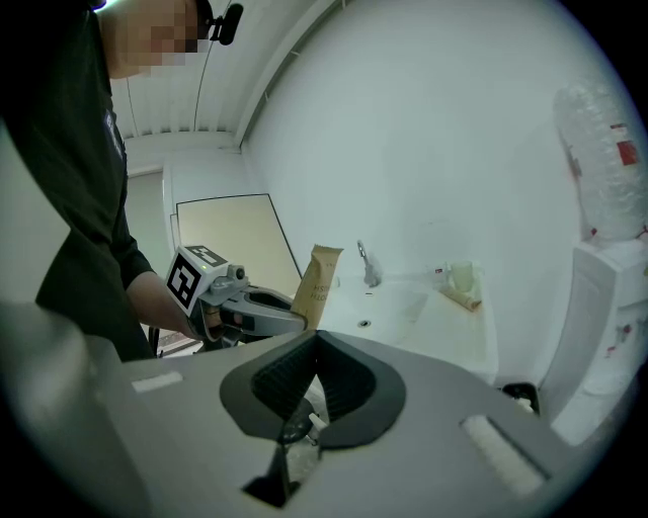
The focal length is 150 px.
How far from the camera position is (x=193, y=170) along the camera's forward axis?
133.2 cm

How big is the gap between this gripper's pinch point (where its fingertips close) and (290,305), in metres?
0.11

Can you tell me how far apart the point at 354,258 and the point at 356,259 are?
1.5cm

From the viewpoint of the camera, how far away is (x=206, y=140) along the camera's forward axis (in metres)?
1.44

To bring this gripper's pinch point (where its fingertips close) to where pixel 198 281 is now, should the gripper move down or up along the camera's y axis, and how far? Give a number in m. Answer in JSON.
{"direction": "up", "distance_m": 0.021}

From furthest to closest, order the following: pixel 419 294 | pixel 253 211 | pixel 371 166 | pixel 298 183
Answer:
pixel 253 211 → pixel 298 183 → pixel 371 166 → pixel 419 294

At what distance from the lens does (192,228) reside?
42.03 inches

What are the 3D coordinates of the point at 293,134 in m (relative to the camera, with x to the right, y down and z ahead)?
(-0.250, -0.981, 1.043)

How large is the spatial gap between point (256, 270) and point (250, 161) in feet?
4.75

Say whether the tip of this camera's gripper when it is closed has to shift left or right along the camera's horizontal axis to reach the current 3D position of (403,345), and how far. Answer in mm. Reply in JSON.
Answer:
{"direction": "right", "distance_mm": 219}

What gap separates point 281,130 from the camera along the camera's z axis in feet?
3.68

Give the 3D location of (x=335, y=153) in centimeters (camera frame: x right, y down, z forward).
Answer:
(7.2, -61.9, 83.3)

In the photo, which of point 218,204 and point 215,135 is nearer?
point 218,204

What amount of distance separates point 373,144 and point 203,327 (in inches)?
36.48

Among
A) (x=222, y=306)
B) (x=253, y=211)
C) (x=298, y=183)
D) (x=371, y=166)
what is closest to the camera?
(x=222, y=306)

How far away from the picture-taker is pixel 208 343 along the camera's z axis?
171mm

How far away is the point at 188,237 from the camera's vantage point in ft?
3.41

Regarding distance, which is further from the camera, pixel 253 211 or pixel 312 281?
pixel 253 211

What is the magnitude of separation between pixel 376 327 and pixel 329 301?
13.62 inches

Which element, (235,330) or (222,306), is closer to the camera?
(222,306)

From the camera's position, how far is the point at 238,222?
1286 mm

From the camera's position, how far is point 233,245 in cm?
122.6

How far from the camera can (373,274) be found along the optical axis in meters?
0.77

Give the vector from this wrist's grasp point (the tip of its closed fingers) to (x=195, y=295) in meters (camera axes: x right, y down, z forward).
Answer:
(-0.145, -0.004, 0.041)

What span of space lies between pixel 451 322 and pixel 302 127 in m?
1.41

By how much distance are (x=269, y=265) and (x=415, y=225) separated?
119.3 centimetres

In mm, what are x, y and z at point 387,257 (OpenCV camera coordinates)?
(337, 16, 777)
